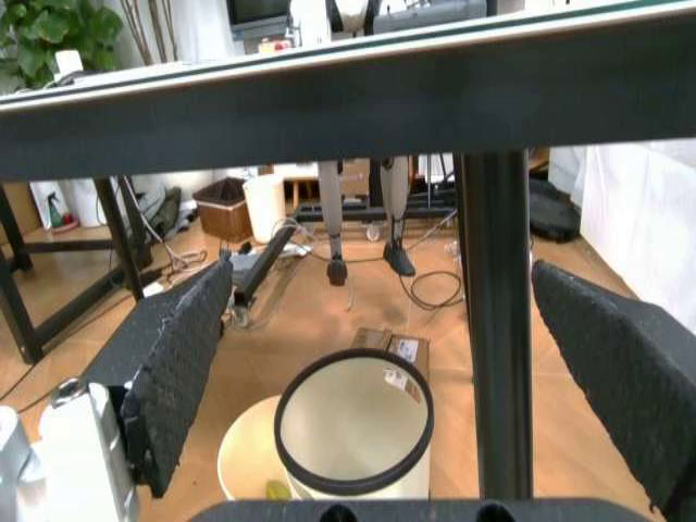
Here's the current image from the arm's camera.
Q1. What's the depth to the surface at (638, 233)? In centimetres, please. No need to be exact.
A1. About 120 centimetres.

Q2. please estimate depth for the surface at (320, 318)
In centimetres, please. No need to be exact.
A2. The surface at (320, 318) sits about 152 centimetres away.

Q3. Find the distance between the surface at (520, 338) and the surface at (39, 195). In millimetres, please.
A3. ~3610 millimetres

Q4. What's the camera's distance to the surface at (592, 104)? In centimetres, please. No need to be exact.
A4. Looks like 16 centimetres.

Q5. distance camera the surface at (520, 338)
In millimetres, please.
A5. The surface at (520, 338) sits about 277 millimetres away.

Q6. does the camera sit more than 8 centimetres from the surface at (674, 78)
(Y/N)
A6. Y

